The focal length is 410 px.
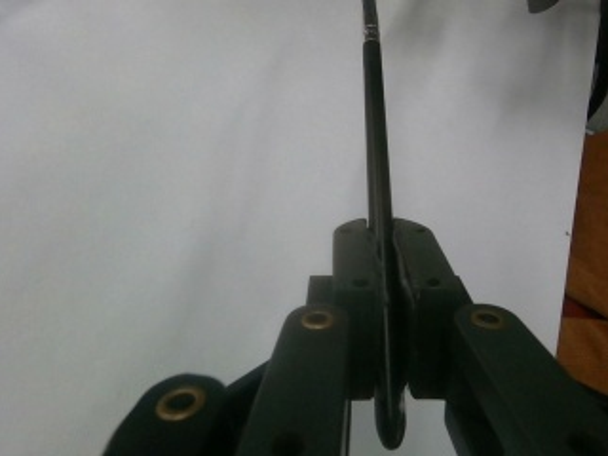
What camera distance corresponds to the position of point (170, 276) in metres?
0.17

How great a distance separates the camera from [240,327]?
15.8cm

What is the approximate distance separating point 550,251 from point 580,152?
7.8 centimetres

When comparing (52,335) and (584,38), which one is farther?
(584,38)

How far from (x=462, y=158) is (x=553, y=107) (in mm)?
86

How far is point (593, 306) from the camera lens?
227 millimetres

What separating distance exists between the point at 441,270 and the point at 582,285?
0.689ft

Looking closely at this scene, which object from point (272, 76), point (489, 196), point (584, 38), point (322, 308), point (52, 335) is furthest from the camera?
point (584, 38)

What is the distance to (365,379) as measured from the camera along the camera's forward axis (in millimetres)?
78

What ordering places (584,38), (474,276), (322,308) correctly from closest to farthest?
1. (322,308)
2. (474,276)
3. (584,38)

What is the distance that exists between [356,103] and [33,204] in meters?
0.16

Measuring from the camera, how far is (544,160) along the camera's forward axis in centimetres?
21.9

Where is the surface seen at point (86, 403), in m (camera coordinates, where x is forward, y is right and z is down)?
(0.141, -0.071, 0.058)

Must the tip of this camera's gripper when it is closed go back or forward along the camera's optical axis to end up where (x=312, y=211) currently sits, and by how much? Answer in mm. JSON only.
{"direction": "forward", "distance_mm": 75}

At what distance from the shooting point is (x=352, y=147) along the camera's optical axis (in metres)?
0.21

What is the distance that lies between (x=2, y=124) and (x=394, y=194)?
0.18m

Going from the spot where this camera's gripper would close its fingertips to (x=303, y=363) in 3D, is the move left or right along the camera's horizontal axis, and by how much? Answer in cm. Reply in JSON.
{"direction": "left", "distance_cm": 2.0}

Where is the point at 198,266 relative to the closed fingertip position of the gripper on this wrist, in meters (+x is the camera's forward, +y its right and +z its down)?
(0.057, -0.061, 0.008)

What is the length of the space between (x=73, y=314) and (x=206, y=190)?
0.07 meters

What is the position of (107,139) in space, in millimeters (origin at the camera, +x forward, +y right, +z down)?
(195, -89, -40)

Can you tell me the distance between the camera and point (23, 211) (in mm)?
173

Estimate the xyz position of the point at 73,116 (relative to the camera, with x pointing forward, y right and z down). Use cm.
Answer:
(19.9, -10.6, -5.1)

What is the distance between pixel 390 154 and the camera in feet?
0.69

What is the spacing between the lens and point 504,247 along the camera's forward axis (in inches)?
7.40

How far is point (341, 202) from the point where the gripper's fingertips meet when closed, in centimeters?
8.2

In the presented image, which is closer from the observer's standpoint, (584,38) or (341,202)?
(341,202)

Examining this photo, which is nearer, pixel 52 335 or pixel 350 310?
pixel 350 310
